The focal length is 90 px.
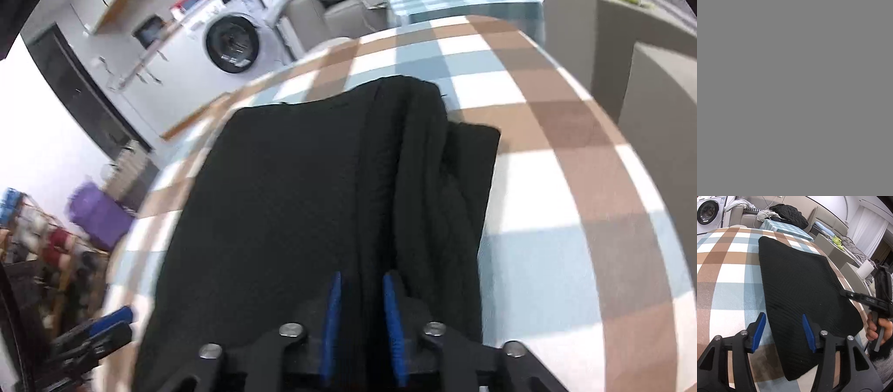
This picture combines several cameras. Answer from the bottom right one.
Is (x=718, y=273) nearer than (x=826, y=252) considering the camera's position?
Yes

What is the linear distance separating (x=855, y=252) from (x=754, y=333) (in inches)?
139.50

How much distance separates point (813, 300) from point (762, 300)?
0.404ft

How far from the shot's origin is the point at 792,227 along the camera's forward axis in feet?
4.314

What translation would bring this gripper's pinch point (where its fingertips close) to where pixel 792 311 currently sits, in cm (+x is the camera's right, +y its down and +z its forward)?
(1.2, 0.4, 5.4)

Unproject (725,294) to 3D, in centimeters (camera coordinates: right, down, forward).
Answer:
(-14.4, 0.1, 15.6)

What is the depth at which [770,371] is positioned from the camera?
0.114 metres

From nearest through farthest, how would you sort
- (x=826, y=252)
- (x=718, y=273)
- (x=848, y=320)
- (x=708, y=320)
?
(x=708, y=320)
(x=718, y=273)
(x=848, y=320)
(x=826, y=252)

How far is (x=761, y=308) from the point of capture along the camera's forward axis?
0.181 metres

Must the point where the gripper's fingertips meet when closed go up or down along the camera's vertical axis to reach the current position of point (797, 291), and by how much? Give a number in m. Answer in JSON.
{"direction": "up", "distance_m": 0.038}

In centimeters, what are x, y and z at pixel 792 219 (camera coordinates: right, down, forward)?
(0.0, -143.3, 138.8)

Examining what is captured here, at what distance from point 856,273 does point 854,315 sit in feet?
1.528

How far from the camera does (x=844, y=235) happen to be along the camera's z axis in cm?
289.6

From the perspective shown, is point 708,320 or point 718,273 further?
point 718,273

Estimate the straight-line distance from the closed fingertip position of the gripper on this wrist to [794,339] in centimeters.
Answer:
5.5

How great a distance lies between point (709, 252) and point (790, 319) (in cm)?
32.8

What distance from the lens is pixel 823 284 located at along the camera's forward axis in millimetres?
298

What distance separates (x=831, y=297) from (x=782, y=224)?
1472mm

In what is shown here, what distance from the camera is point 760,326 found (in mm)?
91

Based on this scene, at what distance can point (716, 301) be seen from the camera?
0.448 ft

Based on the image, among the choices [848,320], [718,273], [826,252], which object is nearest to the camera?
[718,273]

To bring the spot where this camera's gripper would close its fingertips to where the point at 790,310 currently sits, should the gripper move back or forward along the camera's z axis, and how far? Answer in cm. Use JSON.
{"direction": "forward", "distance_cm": 5.2}

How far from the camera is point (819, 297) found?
25.2 centimetres

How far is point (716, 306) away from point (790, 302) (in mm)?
156

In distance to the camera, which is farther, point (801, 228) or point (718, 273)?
point (801, 228)

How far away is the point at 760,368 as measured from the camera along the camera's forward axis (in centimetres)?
11.1

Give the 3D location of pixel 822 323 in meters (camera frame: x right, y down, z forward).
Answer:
(0.066, 0.071, 0.208)
